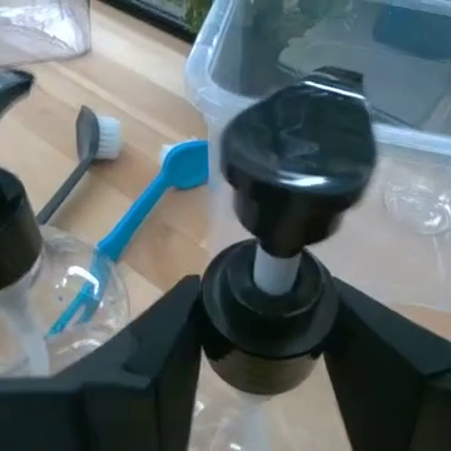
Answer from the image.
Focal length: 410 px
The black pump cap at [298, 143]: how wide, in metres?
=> 0.027 m
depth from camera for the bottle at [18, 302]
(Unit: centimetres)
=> 11.5 cm
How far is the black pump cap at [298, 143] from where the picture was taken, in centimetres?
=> 6.6 cm
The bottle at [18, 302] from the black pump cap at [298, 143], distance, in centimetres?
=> 9.4 cm
